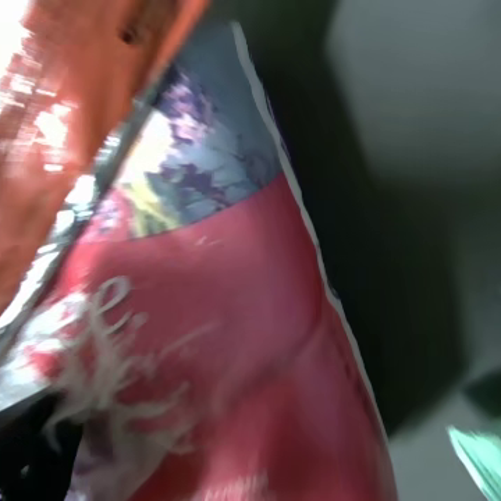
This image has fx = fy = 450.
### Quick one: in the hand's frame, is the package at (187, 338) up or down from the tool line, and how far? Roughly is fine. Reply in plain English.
24 millimeters up relative to the gripper axis.

